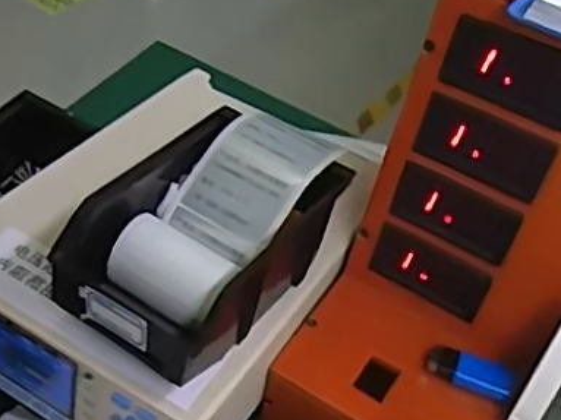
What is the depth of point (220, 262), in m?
0.483
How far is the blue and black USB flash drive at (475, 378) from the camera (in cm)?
52.9
